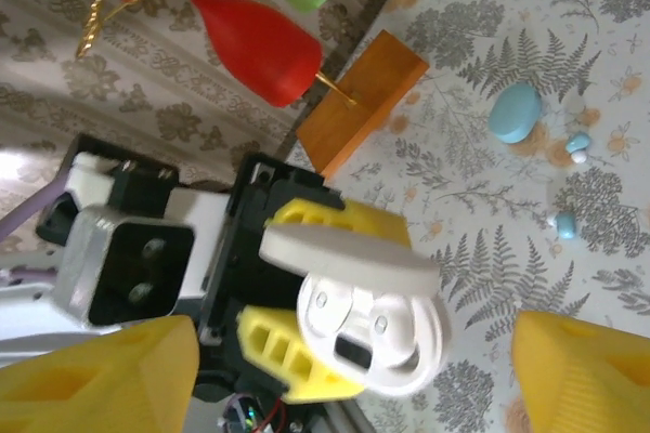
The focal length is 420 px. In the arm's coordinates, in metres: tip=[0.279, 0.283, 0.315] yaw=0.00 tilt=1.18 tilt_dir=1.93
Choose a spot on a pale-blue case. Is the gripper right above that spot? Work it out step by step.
Pale-blue case: at (514, 113)
Spot straight below the gripper: (648, 414)
Gap right in the picture ≈ -0.015 m
Gap up in the picture ≈ 0.256 m
Picture right, in the arm's axes = (cos(yaw), sin(yaw)) = (cos(0.00), sin(0.00)) = (1.000, 0.000)
Picture up, in the arm's axes = (-sin(yaw), cos(yaw)) = (0.000, 1.000)
Move = gap right · picture right + gap up · picture up = -0.015 · (1.000, 0.000) + 0.256 · (0.000, 1.000) = (-0.015, 0.256) m
Goal = tip + move = (0.279, 0.283) + (-0.015, 0.256) = (0.264, 0.539) m
Distance to move = √((-0.015)² + 0.256²) = 0.256 m
Lined up (within 0.02 m)? 0.256 ≥ 0.02, so no
